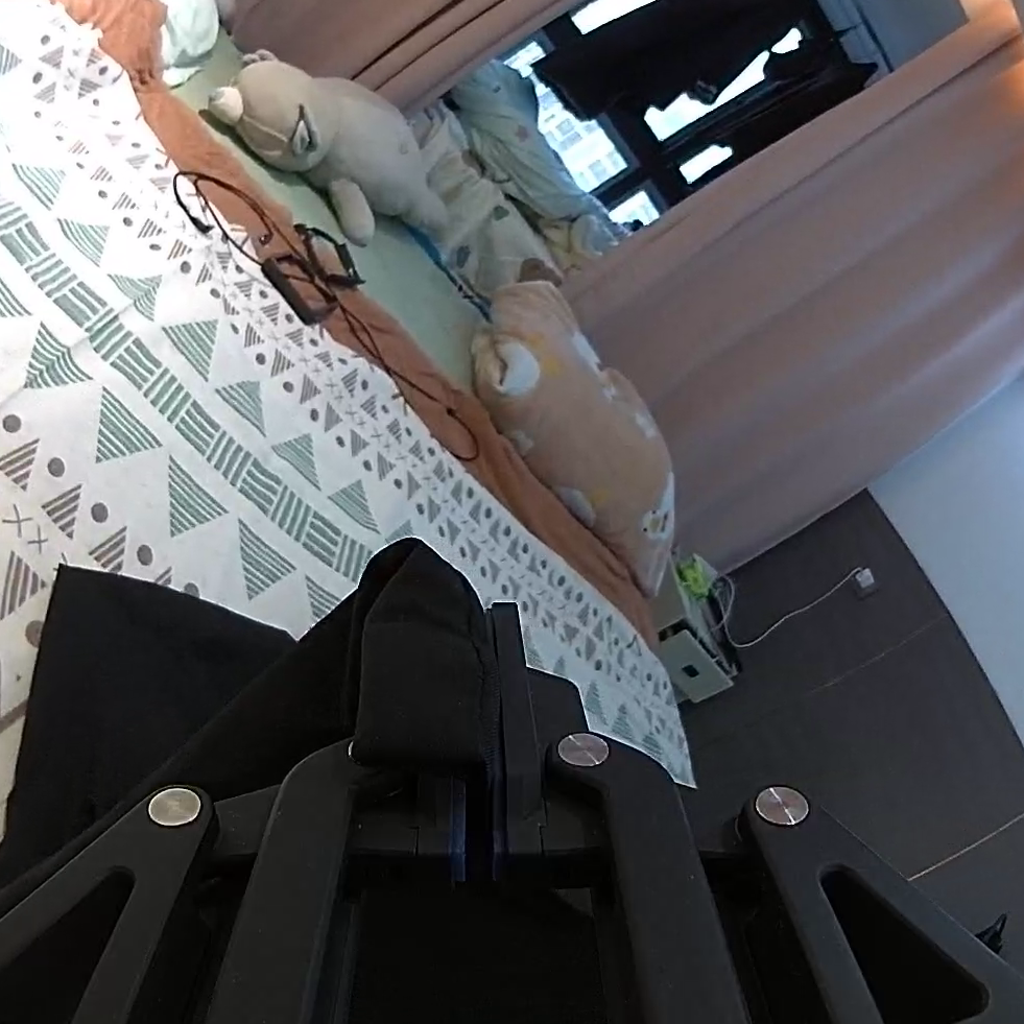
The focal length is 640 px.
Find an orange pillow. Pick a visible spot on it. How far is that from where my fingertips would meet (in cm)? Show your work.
Where the fingertips would meet: at (469, 619), depth ≈ 13.1 cm
Orange pillow: at (579, 423), depth ≈ 126.8 cm
Forward = object depth - fingertip depth = 126.8 - 13.1 = 113.7 cm
Right of the fingertips ≈ 21.7 cm
Down from the fingertips ≈ -9.3 cm
Straight-line distance = √(forward² + right² + down²) = √(113.7² + 21.7² + (-9.3)²) = 116.1 cm
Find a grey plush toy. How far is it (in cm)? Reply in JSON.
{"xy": [353, 145], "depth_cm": 111.7}
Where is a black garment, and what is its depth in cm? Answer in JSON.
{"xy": [689, 42], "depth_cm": 158.4}
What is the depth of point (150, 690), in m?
0.35
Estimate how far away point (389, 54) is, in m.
1.35
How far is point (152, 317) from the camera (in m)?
0.56
